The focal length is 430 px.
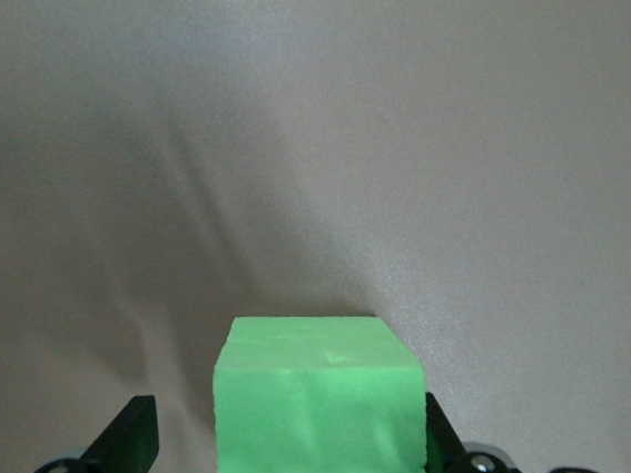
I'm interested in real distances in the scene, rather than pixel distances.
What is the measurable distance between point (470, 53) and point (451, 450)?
150mm

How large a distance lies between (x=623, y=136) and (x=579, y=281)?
66 mm

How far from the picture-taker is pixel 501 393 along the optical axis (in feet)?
0.609

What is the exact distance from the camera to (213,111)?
16.9 centimetres

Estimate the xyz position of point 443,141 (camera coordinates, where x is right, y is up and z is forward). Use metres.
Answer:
(0.053, 0.039, 0.179)

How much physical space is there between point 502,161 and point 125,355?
17.4 cm

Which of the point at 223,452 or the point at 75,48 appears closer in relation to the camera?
the point at 223,452

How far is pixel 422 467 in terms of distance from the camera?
0.119 meters

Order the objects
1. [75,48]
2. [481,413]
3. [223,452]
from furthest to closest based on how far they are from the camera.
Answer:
1. [481,413]
2. [75,48]
3. [223,452]

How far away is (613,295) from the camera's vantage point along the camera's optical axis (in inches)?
7.46

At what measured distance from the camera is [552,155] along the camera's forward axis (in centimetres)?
18.4

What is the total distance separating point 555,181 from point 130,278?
18.1 centimetres

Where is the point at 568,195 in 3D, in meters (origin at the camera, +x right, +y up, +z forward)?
(0.109, 0.018, 0.185)

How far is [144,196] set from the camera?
0.549 feet

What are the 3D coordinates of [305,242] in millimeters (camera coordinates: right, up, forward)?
(-4, -2, 174)

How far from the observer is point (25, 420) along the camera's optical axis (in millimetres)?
167

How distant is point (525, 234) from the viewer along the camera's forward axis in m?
0.184

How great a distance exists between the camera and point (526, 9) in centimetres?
18.1

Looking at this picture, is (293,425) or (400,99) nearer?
(293,425)

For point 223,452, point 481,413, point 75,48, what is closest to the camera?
point 223,452

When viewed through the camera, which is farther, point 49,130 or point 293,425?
point 49,130

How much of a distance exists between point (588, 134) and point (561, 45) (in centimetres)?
3.9

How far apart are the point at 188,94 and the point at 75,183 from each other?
5.6cm
